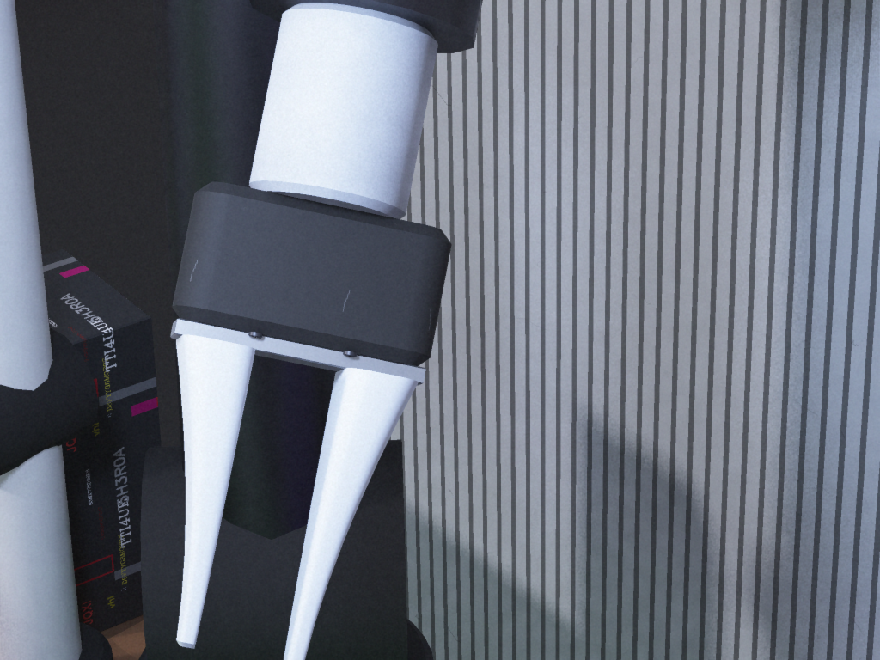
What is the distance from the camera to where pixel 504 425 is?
166.5 centimetres

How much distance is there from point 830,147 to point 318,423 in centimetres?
28.2

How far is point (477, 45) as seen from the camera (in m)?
1.564

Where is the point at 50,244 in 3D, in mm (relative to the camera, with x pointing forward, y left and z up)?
(3653, 495, 109)

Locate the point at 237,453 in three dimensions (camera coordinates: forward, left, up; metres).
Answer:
(1.264, 0.089, -0.054)

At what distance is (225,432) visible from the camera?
0.994 metres

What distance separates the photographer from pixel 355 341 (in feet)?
3.311

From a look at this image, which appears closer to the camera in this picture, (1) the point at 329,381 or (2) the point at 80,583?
(1) the point at 329,381

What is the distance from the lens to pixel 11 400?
1272mm

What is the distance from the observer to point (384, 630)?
1.286m

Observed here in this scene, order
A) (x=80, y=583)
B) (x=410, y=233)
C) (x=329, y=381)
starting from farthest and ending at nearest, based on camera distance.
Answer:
(x=80, y=583) → (x=329, y=381) → (x=410, y=233)

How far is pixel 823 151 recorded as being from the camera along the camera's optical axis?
1.355m

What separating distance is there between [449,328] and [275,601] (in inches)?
16.83

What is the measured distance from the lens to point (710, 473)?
4.962ft

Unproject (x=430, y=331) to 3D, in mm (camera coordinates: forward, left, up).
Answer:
(1017, 4, 0)

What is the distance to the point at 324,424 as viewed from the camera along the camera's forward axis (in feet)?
4.155

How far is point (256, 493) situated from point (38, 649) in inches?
5.96

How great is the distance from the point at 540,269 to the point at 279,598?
1.191 feet

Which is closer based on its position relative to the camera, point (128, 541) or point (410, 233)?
point (410, 233)

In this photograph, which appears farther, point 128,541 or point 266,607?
point 128,541

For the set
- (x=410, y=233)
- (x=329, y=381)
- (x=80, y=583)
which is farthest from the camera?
(x=80, y=583)

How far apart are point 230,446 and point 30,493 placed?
0.329 m
